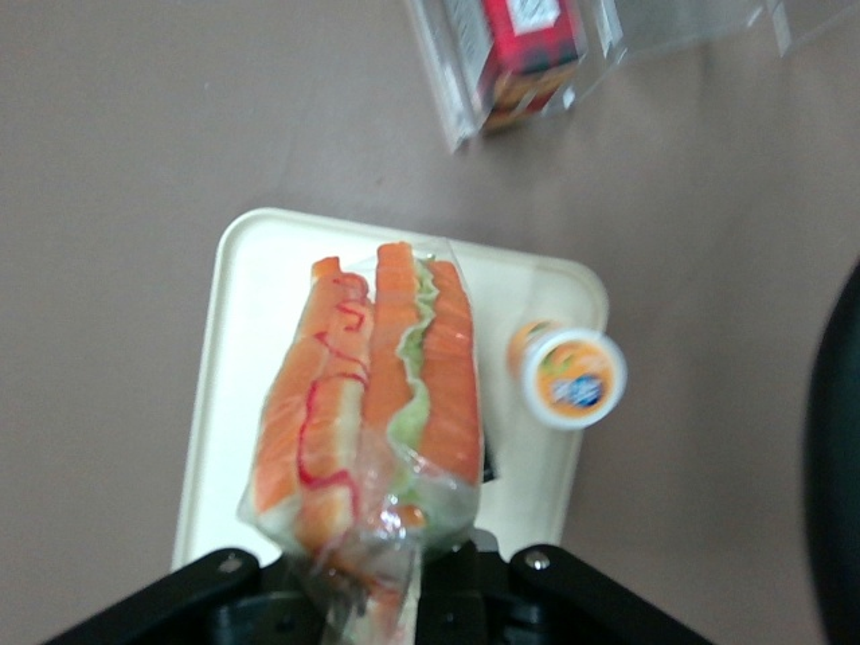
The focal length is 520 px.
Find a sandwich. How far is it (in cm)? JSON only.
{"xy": [370, 390], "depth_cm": 11.3}
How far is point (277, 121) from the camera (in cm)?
35.0
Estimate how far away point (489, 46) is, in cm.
25.1
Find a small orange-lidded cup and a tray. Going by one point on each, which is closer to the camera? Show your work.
Small orange-lidded cup: pixel (567, 378), depth ≈ 28.3 cm
Tray: pixel (249, 309), depth ≈ 36.1 cm
Comparison: 28.3 < 36.1
Closer to the camera: small orange-lidded cup
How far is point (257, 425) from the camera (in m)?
0.369
